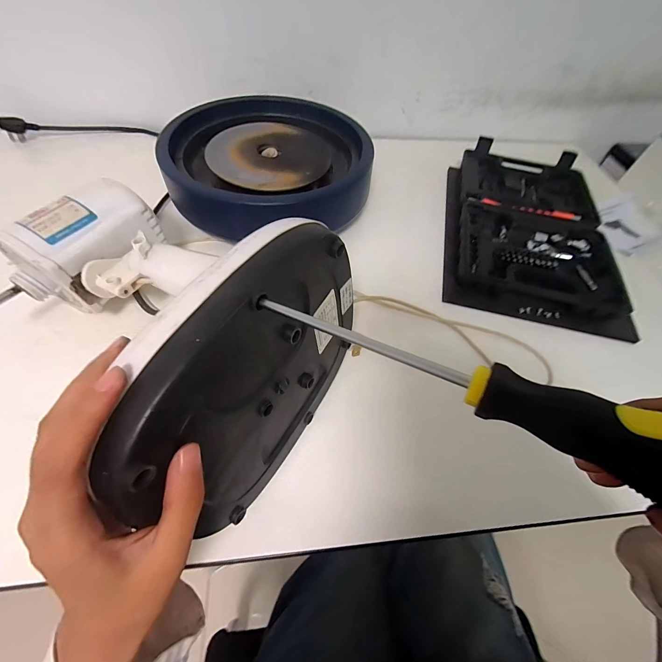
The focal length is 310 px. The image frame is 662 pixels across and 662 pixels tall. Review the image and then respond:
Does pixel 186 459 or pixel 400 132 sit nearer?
pixel 186 459

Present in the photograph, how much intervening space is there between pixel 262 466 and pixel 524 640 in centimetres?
37.0

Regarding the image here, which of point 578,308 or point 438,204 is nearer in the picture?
point 578,308

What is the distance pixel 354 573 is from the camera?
15.66 inches

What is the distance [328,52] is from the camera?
550 mm

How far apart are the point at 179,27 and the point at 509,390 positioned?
0.781 metres

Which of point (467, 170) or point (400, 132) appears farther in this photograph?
point (400, 132)

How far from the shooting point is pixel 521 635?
34.8cm

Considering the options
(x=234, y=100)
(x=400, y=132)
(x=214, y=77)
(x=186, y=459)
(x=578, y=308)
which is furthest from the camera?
(x=400, y=132)

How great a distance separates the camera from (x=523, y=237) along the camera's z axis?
0.473 meters

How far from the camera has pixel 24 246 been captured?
29.2 centimetres

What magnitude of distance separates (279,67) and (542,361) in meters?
0.657

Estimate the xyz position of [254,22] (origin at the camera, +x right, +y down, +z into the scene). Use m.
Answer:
(-0.133, -0.538, 0.545)

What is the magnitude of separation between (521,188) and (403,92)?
29.4 cm

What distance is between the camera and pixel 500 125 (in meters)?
0.680

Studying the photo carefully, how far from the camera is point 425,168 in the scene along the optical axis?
24.88 inches

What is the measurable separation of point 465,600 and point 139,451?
15.96 inches

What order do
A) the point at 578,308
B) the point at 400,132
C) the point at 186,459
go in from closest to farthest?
the point at 186,459
the point at 578,308
the point at 400,132

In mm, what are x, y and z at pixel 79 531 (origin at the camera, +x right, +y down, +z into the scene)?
(-103, 82, 129)

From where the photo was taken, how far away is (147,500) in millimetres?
147

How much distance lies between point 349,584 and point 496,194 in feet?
2.022

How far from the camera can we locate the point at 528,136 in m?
0.697

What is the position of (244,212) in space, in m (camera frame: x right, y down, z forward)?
(-0.109, -0.149, 0.393)
